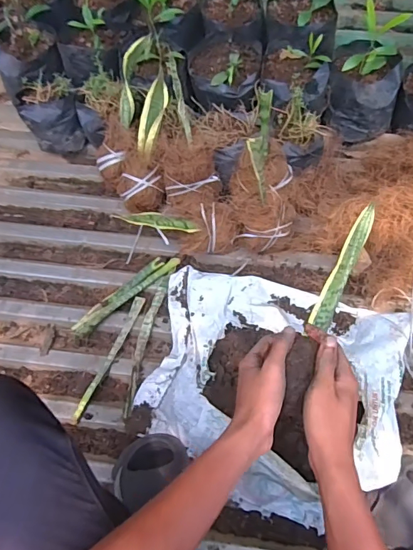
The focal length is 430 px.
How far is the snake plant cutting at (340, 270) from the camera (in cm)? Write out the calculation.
Edge pixels: (370, 203), (317, 329)
Real size ≈ 16.6 cm
Size in pixels = √((370 − 317)² + (329 − 203)²) = 137 px
Distance = focal length × real size / size in pixels = 430 × 16.6 / 137 = 52.1 cm
